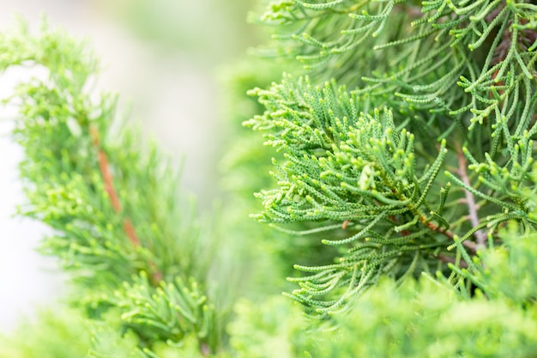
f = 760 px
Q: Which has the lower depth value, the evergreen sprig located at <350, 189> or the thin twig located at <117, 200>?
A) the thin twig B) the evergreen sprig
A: B)
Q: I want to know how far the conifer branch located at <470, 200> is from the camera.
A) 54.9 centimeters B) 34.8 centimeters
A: B)
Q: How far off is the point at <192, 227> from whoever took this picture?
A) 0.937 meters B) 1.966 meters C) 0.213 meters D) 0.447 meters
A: D)
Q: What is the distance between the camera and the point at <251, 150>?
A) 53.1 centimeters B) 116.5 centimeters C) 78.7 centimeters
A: A)
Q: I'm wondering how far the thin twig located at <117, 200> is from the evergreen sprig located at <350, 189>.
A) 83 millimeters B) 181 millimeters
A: B)
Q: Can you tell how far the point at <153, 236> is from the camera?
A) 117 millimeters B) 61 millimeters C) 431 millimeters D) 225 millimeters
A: C)
